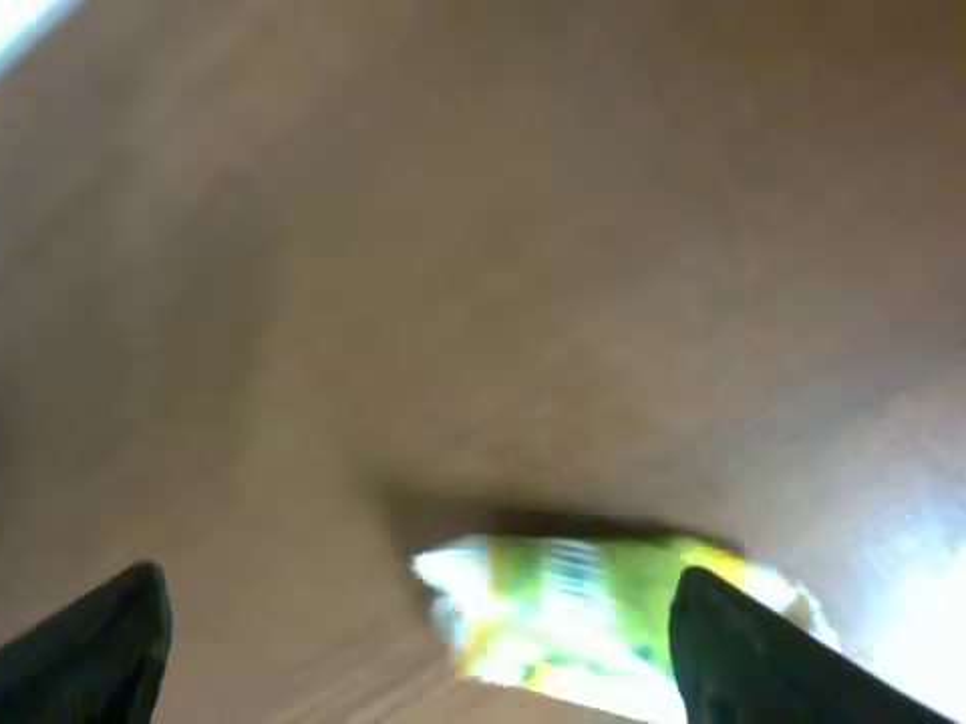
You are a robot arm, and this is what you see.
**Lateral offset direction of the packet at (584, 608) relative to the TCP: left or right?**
Right.

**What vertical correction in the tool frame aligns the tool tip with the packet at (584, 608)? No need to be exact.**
Down 13 cm.

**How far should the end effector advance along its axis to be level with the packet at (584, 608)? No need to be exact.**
13 cm.

